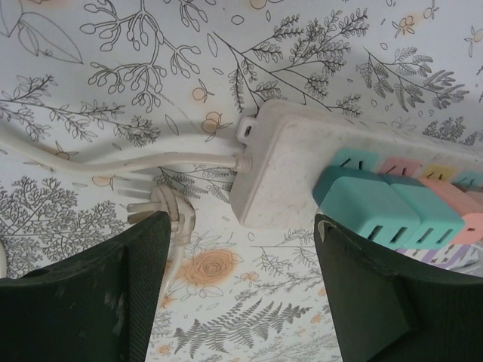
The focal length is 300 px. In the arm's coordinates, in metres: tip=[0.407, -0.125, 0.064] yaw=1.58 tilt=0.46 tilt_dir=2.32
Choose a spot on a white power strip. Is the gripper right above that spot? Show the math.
White power strip: at (292, 141)
Spot straight below the gripper: (213, 168)
Error right in the image ≈ 0.036 m
Error up in the image ≈ 0.029 m
Image right, in the arm's axes = (cos(yaw), sin(yaw)) = (cos(1.58), sin(1.58)) = (-0.009, 1.000)
Image up, in the arm's axes = (-sin(yaw), cos(yaw)) = (-1.000, -0.009)
Move = error right * image right + error up * image up = 0.036 * (-0.009, 1.000) + 0.029 * (-1.000, -0.009) = (-0.029, 0.036) m
Goal = tip + move = (0.407, -0.125) + (-0.029, 0.036) = (0.378, -0.089) m
Length of the move = sqrt((-0.029)^2 + 0.036^2) = 0.046 m
Lined up (within 0.02 m)? 0.046 >= 0.02, so no
